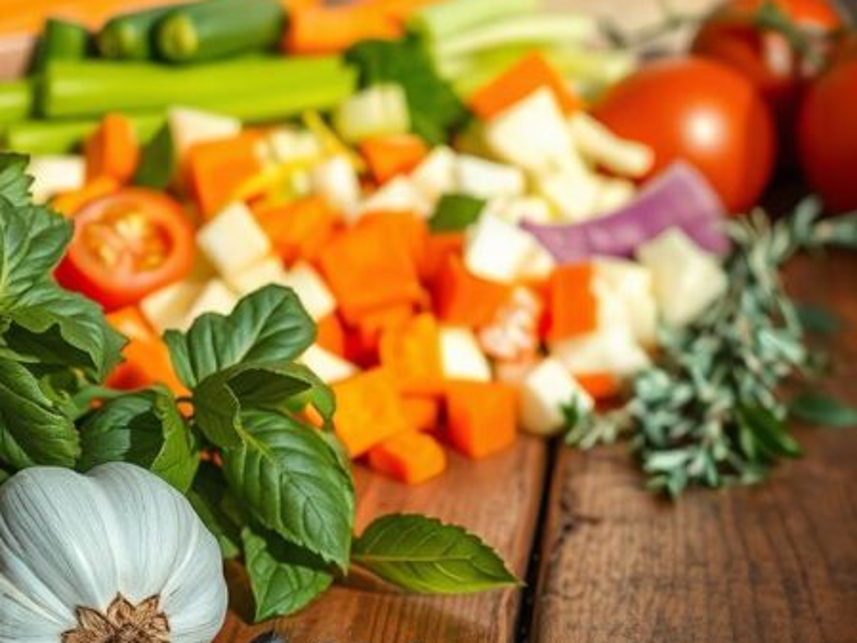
[request] Find the distance between the spot at pixel x=812, y=380 and the camera.
[reply] 102.9 cm
[request] What distance is the sliced red onion from the camera at?
[reply] 106.6 cm
[request] How far is the sliced red onion at x=644, y=218 to the tomato slice at x=126, y=247?
[reply] 16.6 cm
[request] please estimate depth for the ripe red tomato at x=699, y=123
[reply] 111.8 cm
[request] Between the spot at pixel x=159, y=569 and the tomato slice, which is nearer the lens?
[reply] the spot at pixel x=159, y=569
[request] how far between the spot at pixel x=159, y=569 and the ripe red tomato at x=699, y=123
[reply] 34.4 cm
[request] Less than 50 cm between the lens and the spot at pixel x=62, y=52? True or false?
[reply] false
